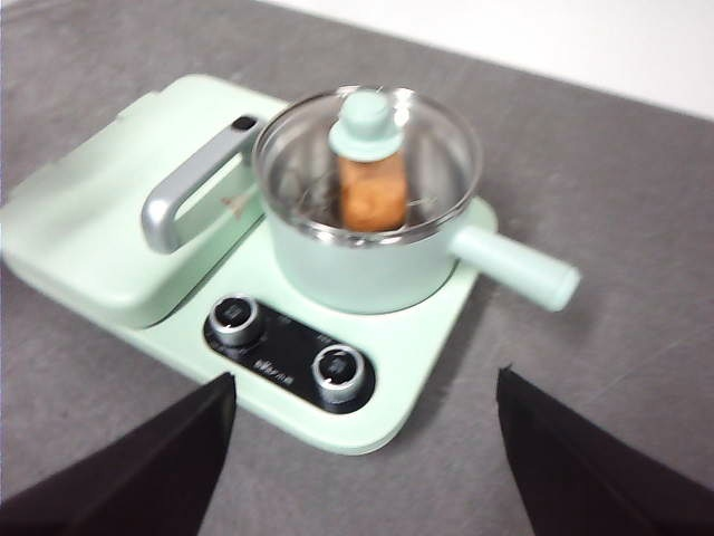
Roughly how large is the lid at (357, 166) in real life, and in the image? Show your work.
Physical size ≈ 15.6 cm
Opposite edges: (254, 166), (481, 166)
Apparent size = 481 - 254 = 227 px
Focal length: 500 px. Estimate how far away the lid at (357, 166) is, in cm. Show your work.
Depth = focal length × physical size / apparent size = 500 × 15.6 / 227 = 34.4 cm
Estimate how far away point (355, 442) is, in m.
0.320
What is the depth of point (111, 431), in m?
0.378
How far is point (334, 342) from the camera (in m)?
0.361
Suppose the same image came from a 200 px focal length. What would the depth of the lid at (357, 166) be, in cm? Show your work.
Depth = focal length × physical size / apparent size = 200 × 15.6 / 227 = 13.7 cm
